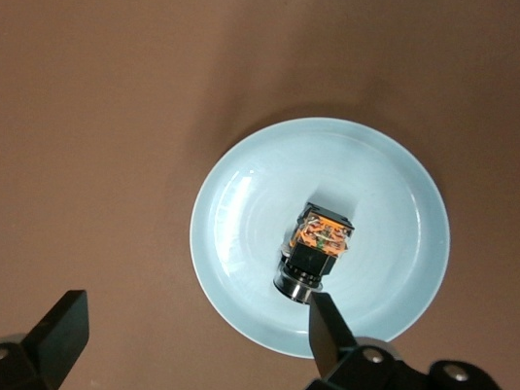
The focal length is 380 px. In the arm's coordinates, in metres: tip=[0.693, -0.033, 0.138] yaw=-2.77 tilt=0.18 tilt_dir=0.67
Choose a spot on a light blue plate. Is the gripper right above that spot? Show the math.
Light blue plate: at (341, 165)
Going straight down, the gripper lands at: (239, 226)
Gap right in the picture ≈ 0.076 m
Gap up in the picture ≈ 0.047 m
Picture right, in the arm's axes = (cos(yaw), sin(yaw)) = (cos(-2.77), sin(-2.77)) = (-0.932, -0.363)
Picture up, in the arm's axes = (-sin(yaw), cos(yaw)) = (0.363, -0.932)
Move = gap right · picture right + gap up · picture up = 0.076 · (-0.932, -0.363) + 0.047 · (0.363, -0.932) = (-0.054, -0.071) m
Target = tip + move = (0.693, -0.033) + (-0.054, -0.071) = (0.639, -0.104) m
Length of the move = √((-0.054)² + (-0.071)²) = 0.089 m
Lined up (within 0.02 m)? 0.089 ≥ 0.02, so no
